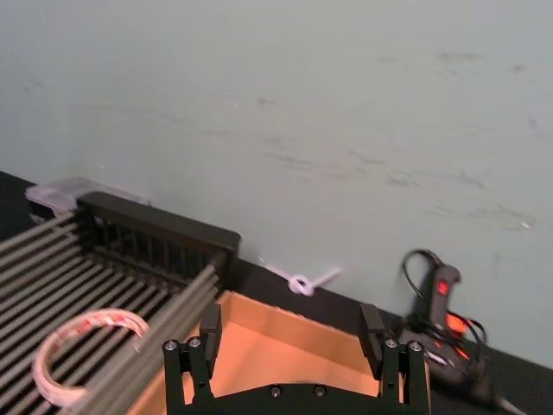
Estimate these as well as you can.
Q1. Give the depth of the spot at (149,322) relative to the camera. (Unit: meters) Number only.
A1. 0.356

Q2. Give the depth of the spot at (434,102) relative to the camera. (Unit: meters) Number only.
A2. 0.306

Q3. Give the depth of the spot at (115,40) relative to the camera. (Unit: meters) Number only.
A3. 0.432

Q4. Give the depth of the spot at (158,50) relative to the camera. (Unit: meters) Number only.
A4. 0.409

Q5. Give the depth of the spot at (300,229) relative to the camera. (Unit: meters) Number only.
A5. 0.422

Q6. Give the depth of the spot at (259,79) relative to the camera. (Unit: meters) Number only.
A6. 0.368

